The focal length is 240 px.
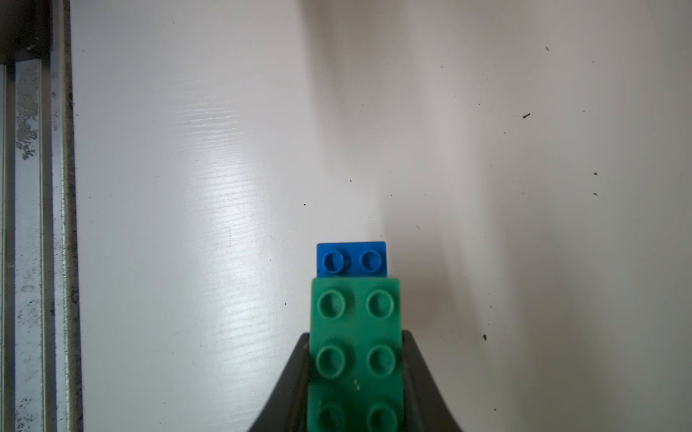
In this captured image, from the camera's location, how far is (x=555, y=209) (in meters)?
0.21

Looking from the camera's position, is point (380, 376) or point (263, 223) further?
point (263, 223)

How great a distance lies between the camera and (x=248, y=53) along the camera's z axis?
222mm

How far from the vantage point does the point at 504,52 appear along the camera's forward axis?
230 mm

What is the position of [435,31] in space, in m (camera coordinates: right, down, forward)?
(0.083, -0.162, 0.231)

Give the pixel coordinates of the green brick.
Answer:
(356, 354)

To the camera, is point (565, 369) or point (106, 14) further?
point (106, 14)

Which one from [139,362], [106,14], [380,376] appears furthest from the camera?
[106,14]

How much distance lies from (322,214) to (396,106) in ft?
0.37

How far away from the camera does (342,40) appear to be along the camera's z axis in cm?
22.7

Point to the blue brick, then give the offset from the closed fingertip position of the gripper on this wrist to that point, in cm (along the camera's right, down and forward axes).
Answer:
(351,259), offset (0.1, -3.4, 0.0)

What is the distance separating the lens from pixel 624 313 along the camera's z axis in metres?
0.21

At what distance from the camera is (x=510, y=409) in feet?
0.64

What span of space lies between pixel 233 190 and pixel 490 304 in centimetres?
23.6

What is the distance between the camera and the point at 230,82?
219 millimetres

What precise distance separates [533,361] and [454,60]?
25.5 cm

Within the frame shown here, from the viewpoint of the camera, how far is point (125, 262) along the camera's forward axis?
199 mm

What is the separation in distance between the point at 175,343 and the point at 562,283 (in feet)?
1.06

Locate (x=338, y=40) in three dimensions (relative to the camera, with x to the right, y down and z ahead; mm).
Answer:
(-9, -151, 226)
